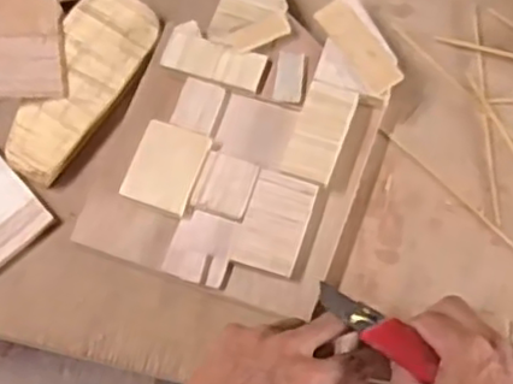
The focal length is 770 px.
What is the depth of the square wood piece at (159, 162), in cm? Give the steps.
Opposite edges: (181, 128), (149, 206)
Physical span ≈ 6.5 cm
Span in pixels = √((181 − 149)² + (206 − 128)²) = 84 px
Depth = focal length × physical span ÷ span in pixels = 770 × 6.5 ÷ 84 = 59.6 cm
